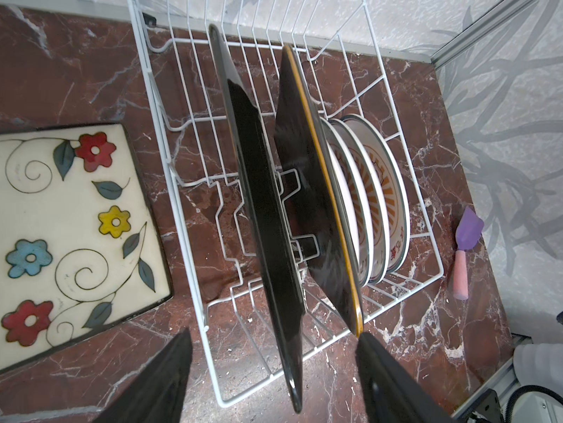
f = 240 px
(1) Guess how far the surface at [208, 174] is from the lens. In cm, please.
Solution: ~33.7 cm
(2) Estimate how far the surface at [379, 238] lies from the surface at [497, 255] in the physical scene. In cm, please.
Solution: ~65.7 cm
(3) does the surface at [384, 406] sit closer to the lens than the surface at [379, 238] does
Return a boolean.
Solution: true
